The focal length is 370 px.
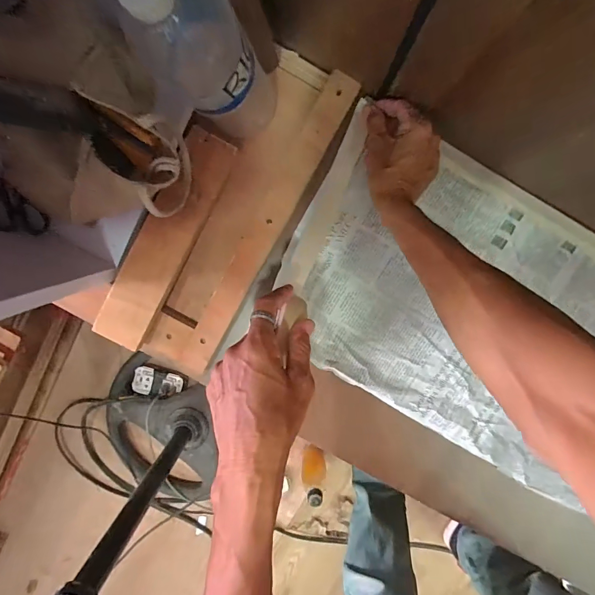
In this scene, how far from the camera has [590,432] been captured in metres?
0.213

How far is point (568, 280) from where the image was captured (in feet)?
1.535

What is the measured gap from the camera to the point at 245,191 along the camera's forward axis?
460mm

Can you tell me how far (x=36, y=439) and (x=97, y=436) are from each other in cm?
15.7

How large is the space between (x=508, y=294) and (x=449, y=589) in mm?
1158

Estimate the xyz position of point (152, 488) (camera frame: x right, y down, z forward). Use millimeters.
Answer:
(-236, 311, 611)

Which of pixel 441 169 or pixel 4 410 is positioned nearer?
pixel 441 169

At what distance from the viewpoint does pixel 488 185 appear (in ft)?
1.504

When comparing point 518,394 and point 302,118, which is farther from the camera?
point 302,118

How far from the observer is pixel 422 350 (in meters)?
0.494

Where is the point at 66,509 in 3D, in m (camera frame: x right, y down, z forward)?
(-0.639, 0.587, 1.036)

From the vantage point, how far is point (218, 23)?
268 mm

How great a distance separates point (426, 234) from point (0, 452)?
102.5cm

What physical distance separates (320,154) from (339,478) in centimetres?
83.6

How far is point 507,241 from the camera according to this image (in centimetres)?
46.6

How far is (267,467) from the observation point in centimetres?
25.1

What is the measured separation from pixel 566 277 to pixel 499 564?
566 millimetres

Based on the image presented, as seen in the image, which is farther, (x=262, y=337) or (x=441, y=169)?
(x=441, y=169)

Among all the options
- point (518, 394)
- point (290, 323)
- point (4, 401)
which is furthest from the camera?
point (4, 401)

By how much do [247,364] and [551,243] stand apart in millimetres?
419

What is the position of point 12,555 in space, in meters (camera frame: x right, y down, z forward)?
(-0.783, 0.710, 1.029)

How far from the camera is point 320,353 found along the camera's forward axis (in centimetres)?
49.1

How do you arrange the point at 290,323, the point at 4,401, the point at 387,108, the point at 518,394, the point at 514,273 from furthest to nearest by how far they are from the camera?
the point at 4,401 → the point at 514,273 → the point at 387,108 → the point at 290,323 → the point at 518,394
